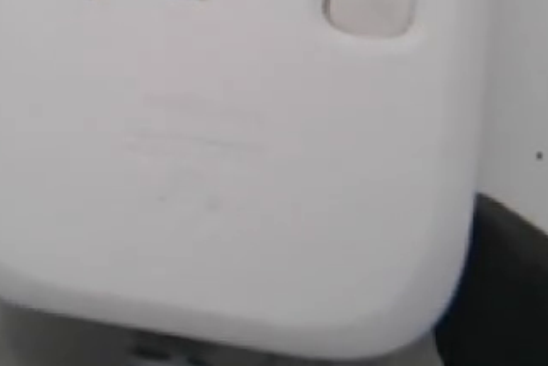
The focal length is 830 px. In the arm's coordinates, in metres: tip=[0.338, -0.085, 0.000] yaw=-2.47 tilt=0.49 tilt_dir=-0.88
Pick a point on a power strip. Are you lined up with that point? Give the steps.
Power strip: pixel (210, 120)
Going straight down, the gripper lands at: (201, 289)
Gap right in the picture: about 0.002 m
Gap up in the picture: about 0.023 m
Picture right, in the arm's axes = (cos(yaw), sin(yaw)) = (cos(-2.47), sin(-2.47)) = (-0.783, -0.622)
Picture up, in the arm's axes = (-sin(yaw), cos(yaw)) = (0.622, -0.783)
Move = gap right * picture right + gap up * picture up = 0.002 * (-0.783, -0.622) + 0.023 * (0.622, -0.783) = (0.013, -0.019) m
Target = tip + move = (0.338, -0.085) + (0.013, -0.019) = (0.351, -0.104) m
Length of the move = sqrt(0.013^2 + (-0.019)^2) = 0.023 m
Lined up (within 0.02 m)? 0.023 >= 0.02, so no
